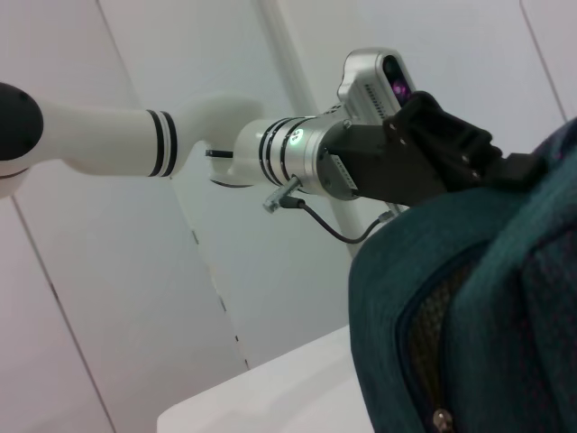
Comparing how far the spot at (395, 102) and the spot at (363, 23) are from the camera, the nearer is the spot at (395, 102).
The distance between the camera and the spot at (2, 97) comes out to 15.3 inches.
The spot at (412, 50) has a depth from the camera of 32.1 inches.
Looking through the camera, the spot at (22, 243) is about 51.2 inches away.
From the lens, the spot at (273, 176) is about 17.1 inches away.
The distance from the camera to the spot at (255, 251) is 52.0 inches.
